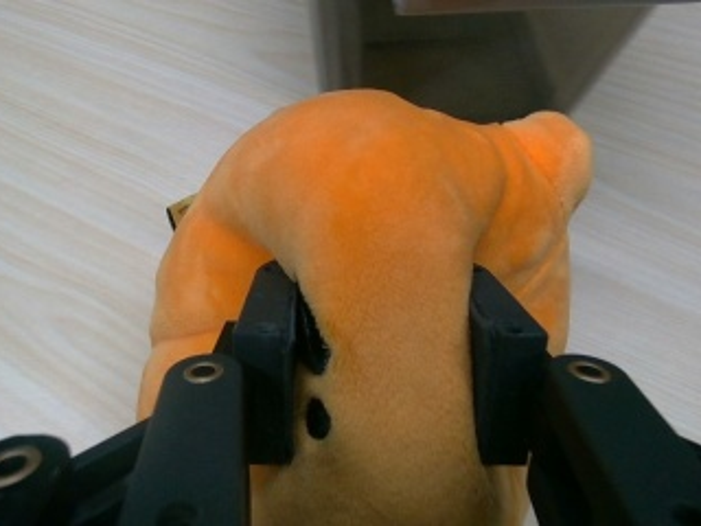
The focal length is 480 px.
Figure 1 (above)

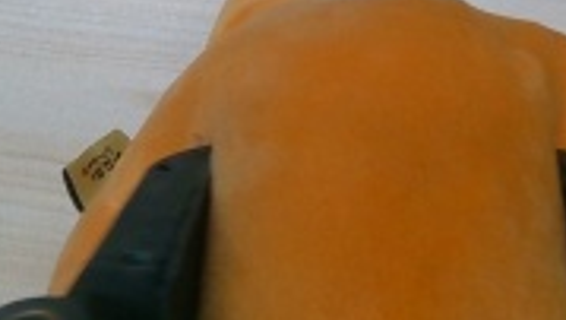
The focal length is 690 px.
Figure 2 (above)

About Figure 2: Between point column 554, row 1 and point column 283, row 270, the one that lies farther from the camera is point column 554, row 1.
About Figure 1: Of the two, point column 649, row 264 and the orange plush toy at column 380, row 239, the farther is point column 649, row 264.
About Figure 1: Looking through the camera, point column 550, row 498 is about 7.0 centimeters away.
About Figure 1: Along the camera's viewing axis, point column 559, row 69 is 19.6 centimeters out.
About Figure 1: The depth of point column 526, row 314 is 7.9 centimeters.
